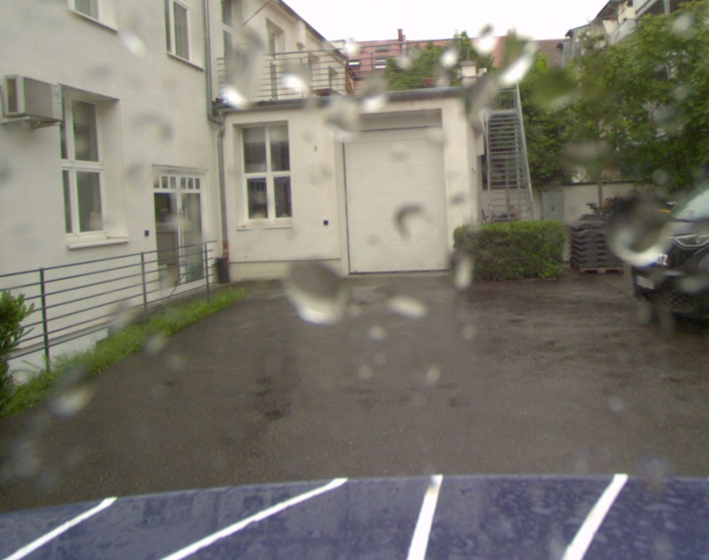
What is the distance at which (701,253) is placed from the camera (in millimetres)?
5136

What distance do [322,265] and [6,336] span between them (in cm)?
841

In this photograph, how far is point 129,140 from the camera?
33.1 ft

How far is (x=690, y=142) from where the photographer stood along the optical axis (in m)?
16.5

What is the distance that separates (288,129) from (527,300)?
6.61 m

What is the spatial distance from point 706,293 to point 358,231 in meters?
8.75

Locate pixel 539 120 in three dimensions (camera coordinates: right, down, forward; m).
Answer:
(7.74, -6.53, 20.90)

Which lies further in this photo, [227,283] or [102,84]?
[227,283]

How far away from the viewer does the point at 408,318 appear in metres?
7.74

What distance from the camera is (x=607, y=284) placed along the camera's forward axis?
9399 mm

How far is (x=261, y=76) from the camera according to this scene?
15.4 meters

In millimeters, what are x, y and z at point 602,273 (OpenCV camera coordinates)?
(4561, -101, 9416)

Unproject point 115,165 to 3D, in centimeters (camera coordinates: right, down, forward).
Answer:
(-397, -202, 990)

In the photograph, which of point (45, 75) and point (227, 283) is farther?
point (227, 283)

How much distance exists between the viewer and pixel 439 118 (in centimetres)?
1189

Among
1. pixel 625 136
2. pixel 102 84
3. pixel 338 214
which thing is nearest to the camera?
pixel 102 84

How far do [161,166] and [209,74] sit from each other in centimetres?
290

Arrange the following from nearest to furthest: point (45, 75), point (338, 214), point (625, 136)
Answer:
point (45, 75) → point (338, 214) → point (625, 136)

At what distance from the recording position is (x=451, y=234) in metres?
11.7

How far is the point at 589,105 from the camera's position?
15279 millimetres

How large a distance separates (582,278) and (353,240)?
5.51 meters

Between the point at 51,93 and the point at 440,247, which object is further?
the point at 440,247

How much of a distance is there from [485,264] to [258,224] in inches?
233
